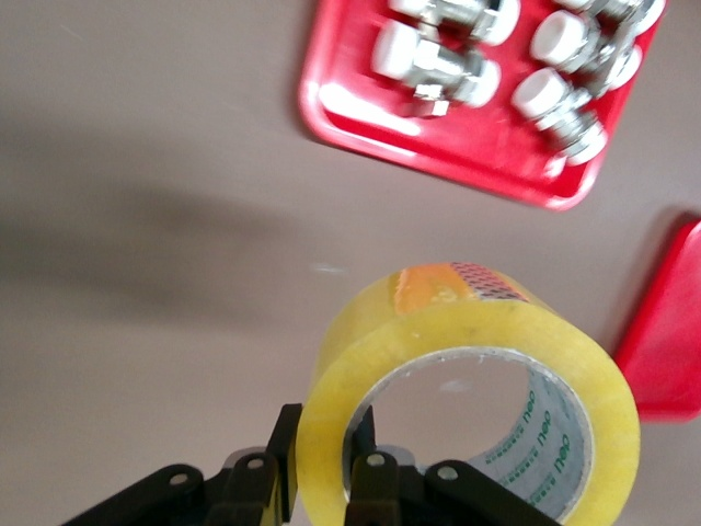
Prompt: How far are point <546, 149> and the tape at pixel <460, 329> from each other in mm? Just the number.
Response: 413

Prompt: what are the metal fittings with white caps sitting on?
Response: they're sitting on a red tray.

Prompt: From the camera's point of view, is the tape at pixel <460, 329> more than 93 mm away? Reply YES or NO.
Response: YES

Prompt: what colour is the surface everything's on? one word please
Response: grey

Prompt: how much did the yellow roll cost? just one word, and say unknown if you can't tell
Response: unknown

